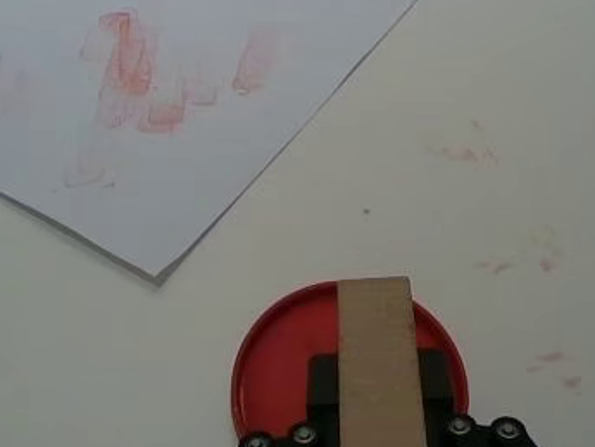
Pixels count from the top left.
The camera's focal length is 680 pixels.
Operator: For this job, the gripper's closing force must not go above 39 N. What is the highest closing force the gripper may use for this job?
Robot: The gripper may use a closing force of up to 39 N.
Operator: Which one's further back, the spot at pixel (383,178) or the round red disc @ (276,365)?
Robot: The spot at pixel (383,178)
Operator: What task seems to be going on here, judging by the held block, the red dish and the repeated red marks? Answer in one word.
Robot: Stamping
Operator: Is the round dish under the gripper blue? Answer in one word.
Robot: No
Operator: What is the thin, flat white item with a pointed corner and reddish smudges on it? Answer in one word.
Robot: Paper
